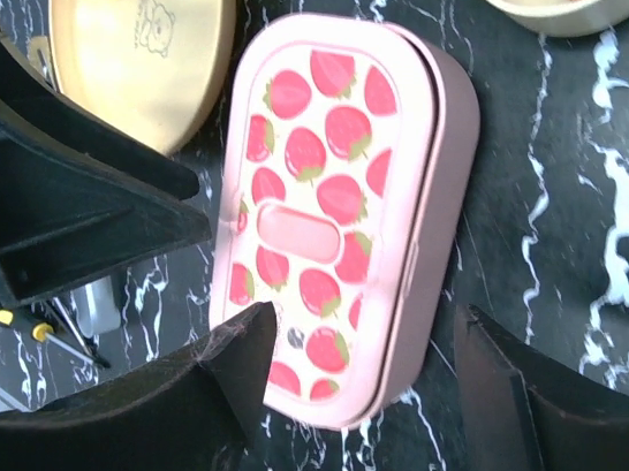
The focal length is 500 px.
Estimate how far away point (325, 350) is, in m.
0.233
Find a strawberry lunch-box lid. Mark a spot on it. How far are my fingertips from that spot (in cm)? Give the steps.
Where the fingertips would meet: at (360, 314), depth ≈ 14.9 cm
Strawberry lunch-box lid: at (333, 137), depth ≈ 21.3 cm
Forward = object depth − fingertip depth = 21.3 − 14.9 = 6.4 cm
Right of the fingertips ≈ -1.5 cm
Down from the fingertips ≈ -6.8 cm
Distance = √(forward² + right² + down²) = √(6.4² + (-1.5)² + (-6.8)²) = 9.5 cm
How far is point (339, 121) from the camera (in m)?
0.210
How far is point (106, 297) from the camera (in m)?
0.414
